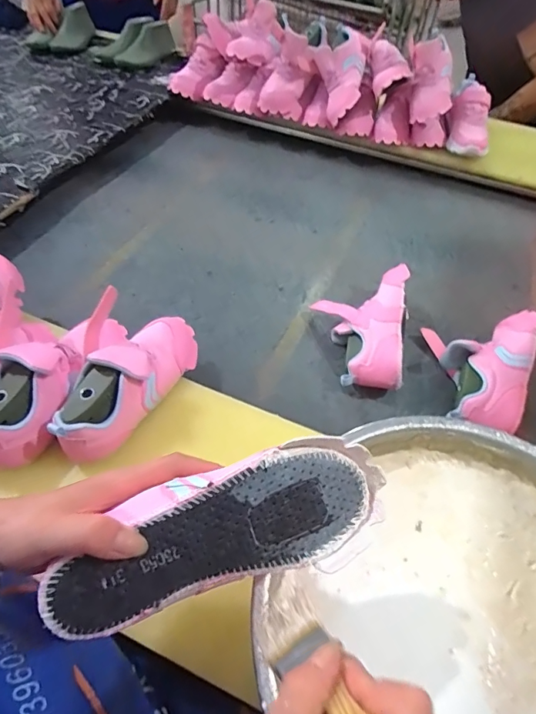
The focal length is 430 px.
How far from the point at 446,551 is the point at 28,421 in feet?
1.427

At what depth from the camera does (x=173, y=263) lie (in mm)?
789

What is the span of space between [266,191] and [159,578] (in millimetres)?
843

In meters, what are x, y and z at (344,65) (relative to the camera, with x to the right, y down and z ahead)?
(0.172, -0.656, 0.970)

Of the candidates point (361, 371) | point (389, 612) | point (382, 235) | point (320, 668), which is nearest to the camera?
point (320, 668)

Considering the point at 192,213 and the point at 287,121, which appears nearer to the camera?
the point at 192,213

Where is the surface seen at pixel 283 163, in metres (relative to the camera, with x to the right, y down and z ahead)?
(0.035, -0.455, 1.015)

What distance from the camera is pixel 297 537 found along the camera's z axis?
0.901 feet

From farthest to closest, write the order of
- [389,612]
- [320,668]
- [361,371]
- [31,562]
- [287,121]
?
1. [287,121]
2. [361,371]
3. [389,612]
4. [31,562]
5. [320,668]

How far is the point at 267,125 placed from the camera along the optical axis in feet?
3.482

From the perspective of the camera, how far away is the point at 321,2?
68.85 inches

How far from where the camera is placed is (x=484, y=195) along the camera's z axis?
3.122ft

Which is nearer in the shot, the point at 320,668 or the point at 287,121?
the point at 320,668

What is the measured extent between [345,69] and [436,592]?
1.036m

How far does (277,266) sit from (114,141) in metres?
0.554

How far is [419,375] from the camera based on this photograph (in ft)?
2.128

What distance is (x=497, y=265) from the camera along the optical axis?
0.809m

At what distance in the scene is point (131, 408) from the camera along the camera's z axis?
1.582ft

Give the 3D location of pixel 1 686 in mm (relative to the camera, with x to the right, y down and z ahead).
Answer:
(-158, 196, 256)

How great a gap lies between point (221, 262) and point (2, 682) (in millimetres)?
649

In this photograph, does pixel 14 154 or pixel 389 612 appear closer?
pixel 389 612

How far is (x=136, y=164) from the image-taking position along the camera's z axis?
3.255 ft

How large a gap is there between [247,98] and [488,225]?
64.3 centimetres
